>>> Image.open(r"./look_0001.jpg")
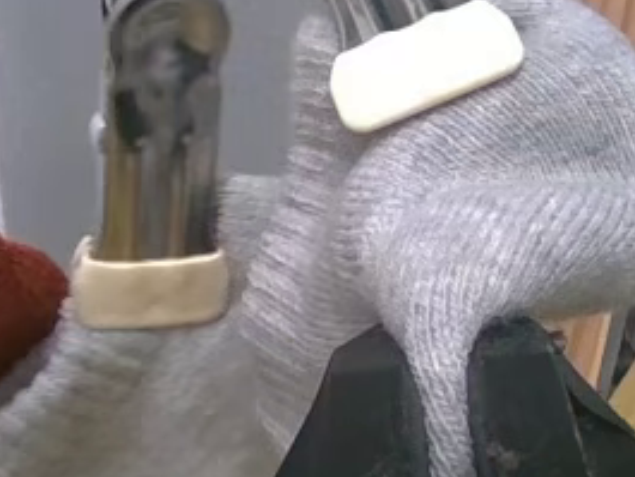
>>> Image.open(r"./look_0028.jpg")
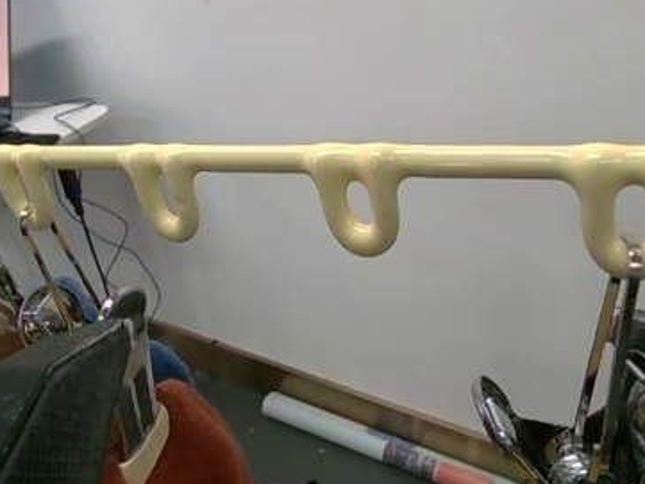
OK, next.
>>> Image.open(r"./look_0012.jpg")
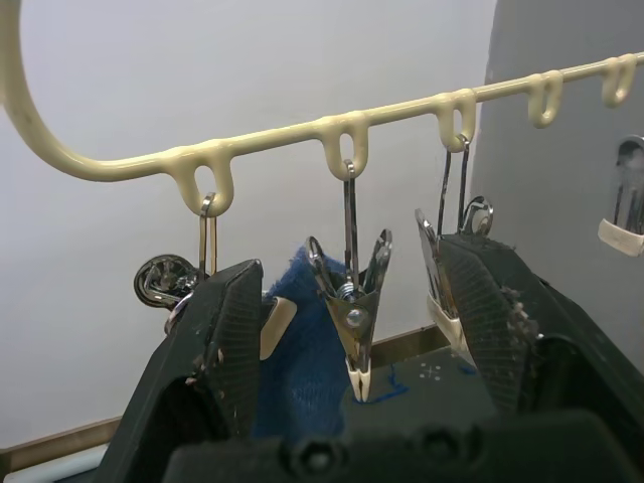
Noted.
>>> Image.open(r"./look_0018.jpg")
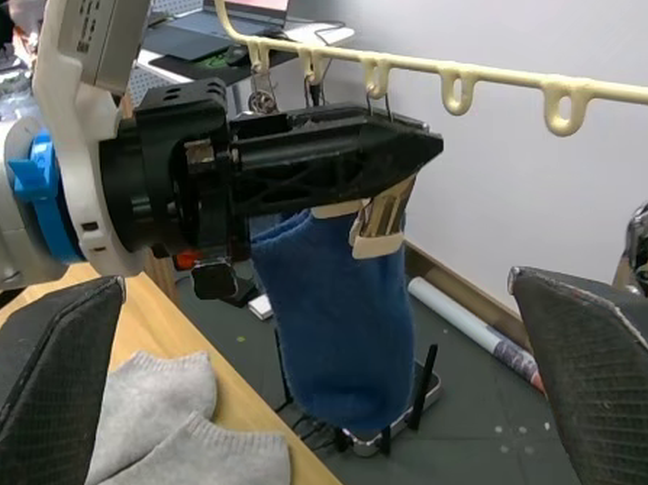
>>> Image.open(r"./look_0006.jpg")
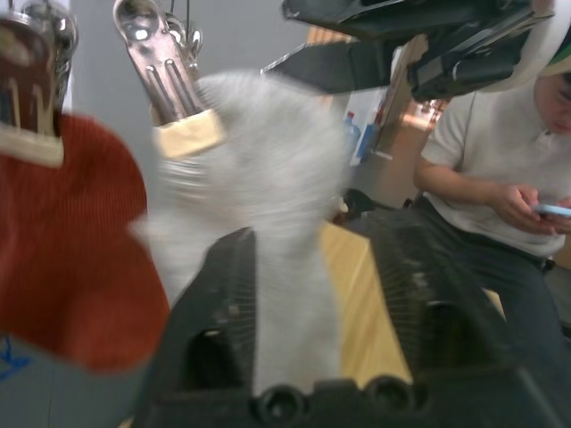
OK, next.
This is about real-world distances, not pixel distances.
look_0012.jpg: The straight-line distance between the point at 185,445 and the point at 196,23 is 60.2 cm.
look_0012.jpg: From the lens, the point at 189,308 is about 7.9 cm away.
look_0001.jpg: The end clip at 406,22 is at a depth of 11.5 cm.
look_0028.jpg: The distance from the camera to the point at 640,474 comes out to 10.1 cm.
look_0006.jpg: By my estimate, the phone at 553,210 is 67.2 cm from the camera.
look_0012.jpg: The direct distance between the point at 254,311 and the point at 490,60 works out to 76.8 cm.
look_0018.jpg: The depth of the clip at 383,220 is 22.6 cm.
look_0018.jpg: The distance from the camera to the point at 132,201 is 18.3 cm.
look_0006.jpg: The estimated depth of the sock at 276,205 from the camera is 11.6 cm.
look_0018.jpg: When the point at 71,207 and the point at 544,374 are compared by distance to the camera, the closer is the point at 544,374.
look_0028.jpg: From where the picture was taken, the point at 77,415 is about 8.3 cm away.
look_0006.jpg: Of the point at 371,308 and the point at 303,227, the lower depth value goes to the point at 303,227.
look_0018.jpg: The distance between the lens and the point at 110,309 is 9.7 cm.
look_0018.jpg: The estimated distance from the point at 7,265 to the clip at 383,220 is 14.3 cm.
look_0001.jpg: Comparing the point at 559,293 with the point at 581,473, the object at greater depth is the point at 559,293.
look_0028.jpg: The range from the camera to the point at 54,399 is 7.7 cm.
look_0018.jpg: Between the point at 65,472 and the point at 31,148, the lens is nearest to the point at 65,472.
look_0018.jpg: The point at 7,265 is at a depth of 19.8 cm.
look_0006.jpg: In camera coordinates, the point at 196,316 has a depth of 6.7 cm.
